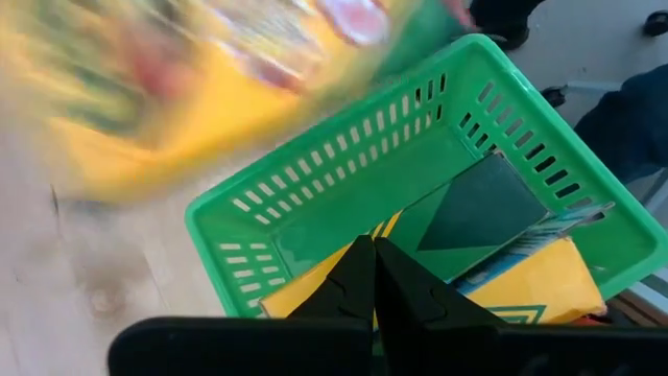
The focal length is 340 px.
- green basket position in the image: (x=314, y=198)
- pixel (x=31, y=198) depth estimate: 21.4 centimeters.
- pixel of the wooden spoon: No wooden spoon visible.
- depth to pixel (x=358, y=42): 21.1 centimeters.
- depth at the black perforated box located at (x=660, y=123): Not in the image.
